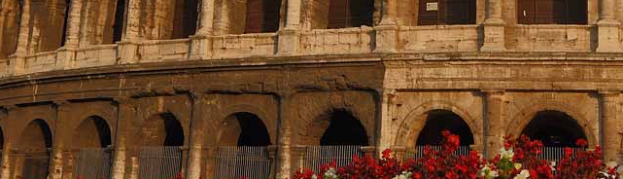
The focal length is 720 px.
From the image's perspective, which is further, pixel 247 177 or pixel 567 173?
pixel 247 177

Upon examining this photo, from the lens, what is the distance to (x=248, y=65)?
18.4 m

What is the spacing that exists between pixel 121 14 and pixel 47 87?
3.03 metres

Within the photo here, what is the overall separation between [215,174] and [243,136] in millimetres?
2213

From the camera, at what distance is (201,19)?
779 inches

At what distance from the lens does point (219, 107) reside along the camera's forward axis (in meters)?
19.0

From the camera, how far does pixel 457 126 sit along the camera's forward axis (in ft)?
59.7

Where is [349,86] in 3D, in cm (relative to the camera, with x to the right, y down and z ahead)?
(93, -8, 1725)

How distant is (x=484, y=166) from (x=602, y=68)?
11323 millimetres

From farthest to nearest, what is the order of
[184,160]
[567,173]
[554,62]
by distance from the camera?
1. [184,160]
2. [554,62]
3. [567,173]

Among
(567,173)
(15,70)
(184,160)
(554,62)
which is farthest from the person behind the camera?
(15,70)

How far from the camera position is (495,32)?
1629 cm

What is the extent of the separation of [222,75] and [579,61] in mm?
8868

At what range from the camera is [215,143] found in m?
19.0

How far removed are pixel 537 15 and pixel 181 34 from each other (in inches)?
407

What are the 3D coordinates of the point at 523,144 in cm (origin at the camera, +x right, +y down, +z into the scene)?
(224, 59, 741)

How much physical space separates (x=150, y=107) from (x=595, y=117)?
11.4 metres

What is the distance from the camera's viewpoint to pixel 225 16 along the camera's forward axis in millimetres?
19735

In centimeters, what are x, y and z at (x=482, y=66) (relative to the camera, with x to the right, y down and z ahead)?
(392, -52, 1620)

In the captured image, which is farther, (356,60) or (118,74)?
(118,74)

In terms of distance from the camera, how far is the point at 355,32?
58.3 feet

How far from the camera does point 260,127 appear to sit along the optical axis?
20.6m

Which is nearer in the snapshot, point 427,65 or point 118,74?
point 427,65
